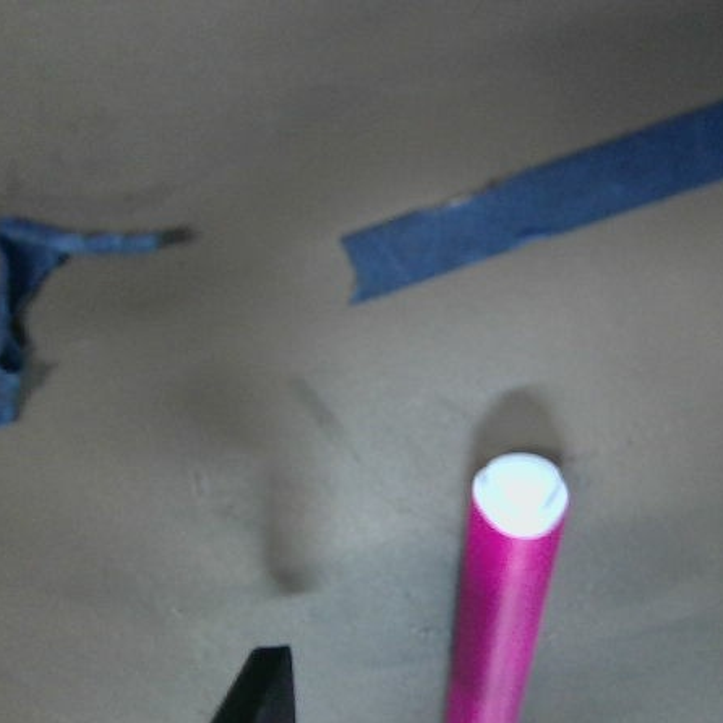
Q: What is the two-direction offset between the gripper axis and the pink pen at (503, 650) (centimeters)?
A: left by 0.5 / up by 1.3
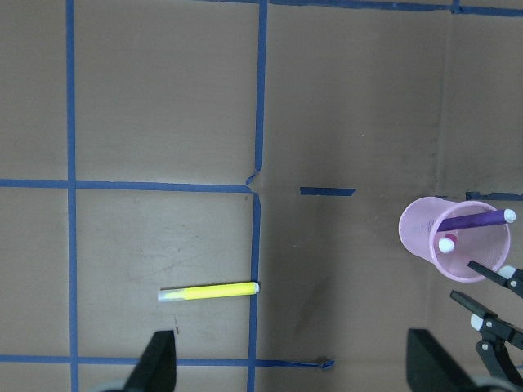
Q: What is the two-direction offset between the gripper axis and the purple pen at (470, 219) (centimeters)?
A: right by 21.5 / up by 0.7
